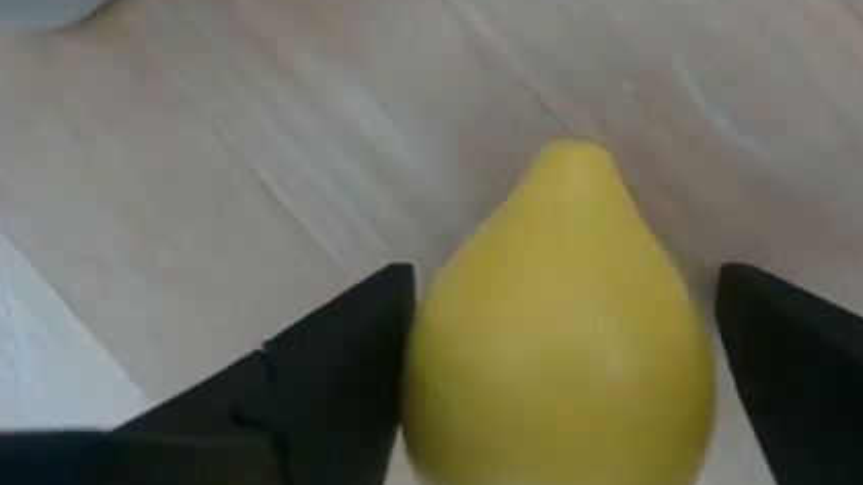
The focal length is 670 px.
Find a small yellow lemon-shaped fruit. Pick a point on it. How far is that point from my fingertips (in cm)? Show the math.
Where the fingertips would meet: at (574, 299), depth ≈ 11.0 cm
Small yellow lemon-shaped fruit: at (559, 352), depth ≈ 8.6 cm
Forward = object depth - fingertip depth = 8.6 - 11.0 = -2.4 cm
Right of the fingertips ≈ -0.4 cm
Down from the fingertips ≈ 0.3 cm
Straight-line distance = sqrt(forward^2 + right^2 + down^2) = sqrt((-2.4)^2 + (-0.4)^2 + 0.3^2) = 2.5 cm
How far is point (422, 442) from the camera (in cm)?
9.0
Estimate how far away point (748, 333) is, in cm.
9.5
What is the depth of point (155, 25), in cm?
12.1
